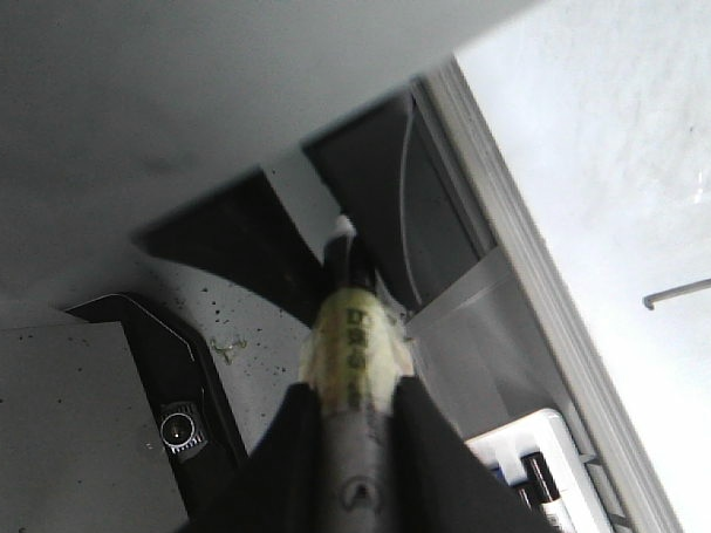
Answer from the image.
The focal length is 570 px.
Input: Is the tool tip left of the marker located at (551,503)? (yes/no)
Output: yes
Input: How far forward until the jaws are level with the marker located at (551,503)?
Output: about 20.6 cm
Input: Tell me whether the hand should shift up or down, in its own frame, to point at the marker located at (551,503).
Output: down
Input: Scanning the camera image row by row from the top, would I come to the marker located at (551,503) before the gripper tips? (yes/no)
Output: no
